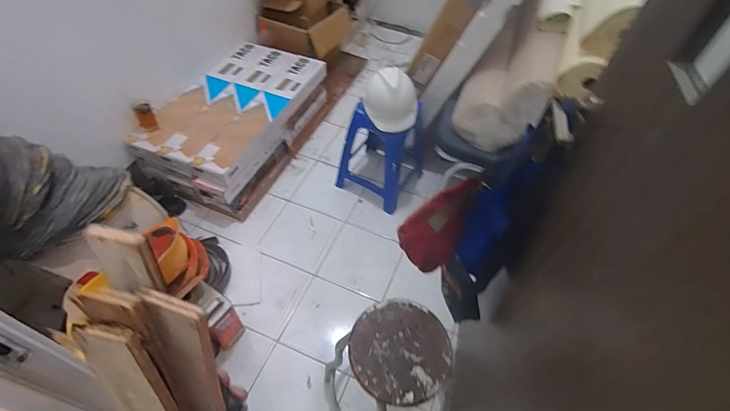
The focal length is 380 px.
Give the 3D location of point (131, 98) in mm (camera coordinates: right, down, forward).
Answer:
(-992, -454, 1627)

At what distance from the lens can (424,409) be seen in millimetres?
1248

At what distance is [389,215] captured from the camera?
1.786 m

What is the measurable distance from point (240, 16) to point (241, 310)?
1.554 m

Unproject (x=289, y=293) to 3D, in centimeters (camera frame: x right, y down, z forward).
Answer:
(-30.5, 35.6, 154.4)

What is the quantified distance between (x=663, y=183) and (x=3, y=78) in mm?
1537

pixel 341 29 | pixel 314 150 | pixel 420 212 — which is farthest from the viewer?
pixel 341 29

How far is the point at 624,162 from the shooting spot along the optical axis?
55.4 cm

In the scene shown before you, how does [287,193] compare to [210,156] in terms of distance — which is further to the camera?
[287,193]

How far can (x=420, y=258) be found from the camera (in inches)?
40.71

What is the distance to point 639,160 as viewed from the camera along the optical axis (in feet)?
1.688

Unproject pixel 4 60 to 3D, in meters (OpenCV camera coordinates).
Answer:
(-0.985, -0.397, 1.047)

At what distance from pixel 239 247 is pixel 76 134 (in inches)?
29.22

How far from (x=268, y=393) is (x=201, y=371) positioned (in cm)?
117.0

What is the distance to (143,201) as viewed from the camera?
140.7 cm

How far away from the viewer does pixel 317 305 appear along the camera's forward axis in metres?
1.509

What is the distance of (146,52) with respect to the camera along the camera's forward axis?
1605 millimetres

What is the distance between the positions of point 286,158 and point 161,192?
59.1 cm

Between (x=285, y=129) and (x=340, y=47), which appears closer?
(x=285, y=129)

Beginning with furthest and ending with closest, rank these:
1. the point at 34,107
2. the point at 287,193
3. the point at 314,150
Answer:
the point at 314,150, the point at 287,193, the point at 34,107

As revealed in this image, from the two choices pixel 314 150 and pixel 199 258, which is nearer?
pixel 199 258

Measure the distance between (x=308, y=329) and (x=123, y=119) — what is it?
3.915 ft

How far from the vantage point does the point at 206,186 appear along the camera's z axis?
159.6cm
